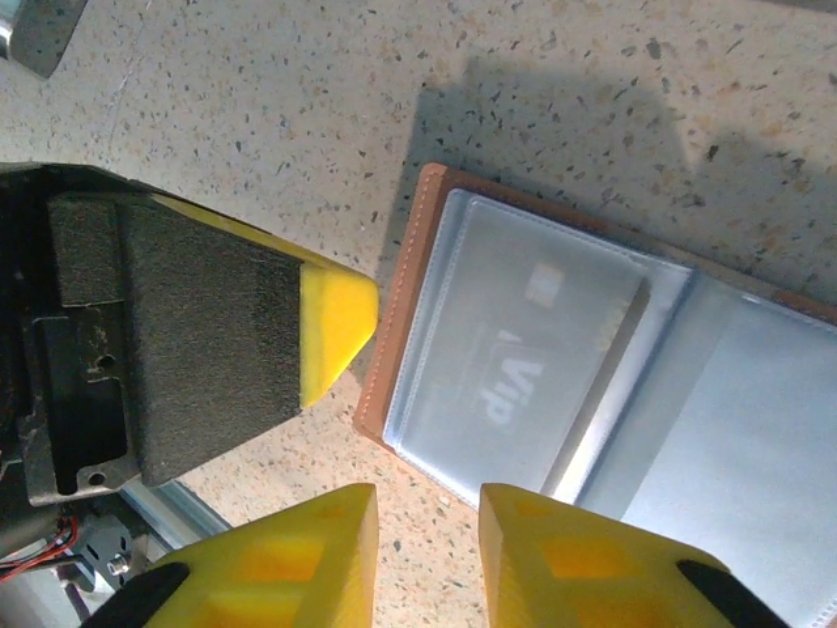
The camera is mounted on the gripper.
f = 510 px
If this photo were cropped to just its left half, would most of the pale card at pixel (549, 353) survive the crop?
No

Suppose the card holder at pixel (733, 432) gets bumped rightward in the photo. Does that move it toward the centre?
No

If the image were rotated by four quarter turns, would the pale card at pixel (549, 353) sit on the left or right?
Right

